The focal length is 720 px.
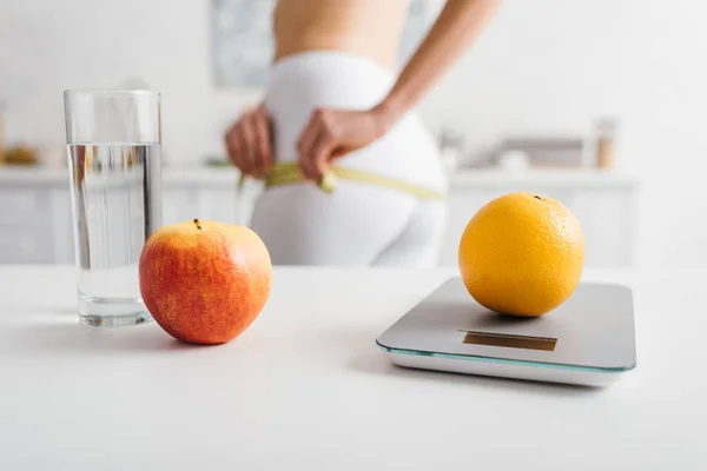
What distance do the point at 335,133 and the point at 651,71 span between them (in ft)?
9.43

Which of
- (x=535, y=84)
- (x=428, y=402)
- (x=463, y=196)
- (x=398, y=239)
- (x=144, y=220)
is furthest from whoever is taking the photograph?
(x=535, y=84)

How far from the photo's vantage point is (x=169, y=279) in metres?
0.48

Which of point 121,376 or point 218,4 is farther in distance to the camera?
point 218,4

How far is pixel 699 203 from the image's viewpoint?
340 cm

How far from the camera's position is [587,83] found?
3.36 m

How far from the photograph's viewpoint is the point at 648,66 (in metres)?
3.34

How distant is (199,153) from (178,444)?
324cm

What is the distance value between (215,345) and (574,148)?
2.80 meters

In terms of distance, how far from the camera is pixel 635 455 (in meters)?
0.33

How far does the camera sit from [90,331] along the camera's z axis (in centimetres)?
56

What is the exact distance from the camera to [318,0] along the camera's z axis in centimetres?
110

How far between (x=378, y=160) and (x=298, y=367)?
685mm

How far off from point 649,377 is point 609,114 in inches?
125

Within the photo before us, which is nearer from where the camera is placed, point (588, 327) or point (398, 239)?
point (588, 327)

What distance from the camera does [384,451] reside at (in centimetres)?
33

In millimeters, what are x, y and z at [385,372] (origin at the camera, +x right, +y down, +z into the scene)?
(20, 85, 445)

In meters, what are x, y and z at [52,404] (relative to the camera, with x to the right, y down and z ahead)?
(-0.17, 0.09, 0.40)

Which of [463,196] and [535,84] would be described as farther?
[535,84]

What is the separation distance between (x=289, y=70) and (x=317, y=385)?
2.60ft

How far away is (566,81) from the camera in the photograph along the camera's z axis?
336 cm

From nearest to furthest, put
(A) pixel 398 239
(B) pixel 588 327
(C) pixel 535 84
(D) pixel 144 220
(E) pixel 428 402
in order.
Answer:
(E) pixel 428 402, (B) pixel 588 327, (D) pixel 144 220, (A) pixel 398 239, (C) pixel 535 84

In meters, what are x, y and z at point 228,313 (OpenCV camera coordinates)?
(-0.09, 0.05, 0.49)
